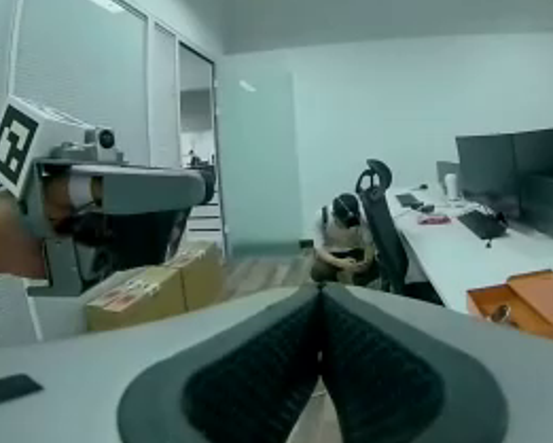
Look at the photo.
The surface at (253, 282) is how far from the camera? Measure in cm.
316cm
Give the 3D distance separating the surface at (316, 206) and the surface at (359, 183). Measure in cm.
228cm
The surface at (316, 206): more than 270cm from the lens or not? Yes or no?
Yes
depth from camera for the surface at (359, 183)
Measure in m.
1.45m
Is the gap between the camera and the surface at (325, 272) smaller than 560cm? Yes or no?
Yes
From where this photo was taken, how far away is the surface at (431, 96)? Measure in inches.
128in
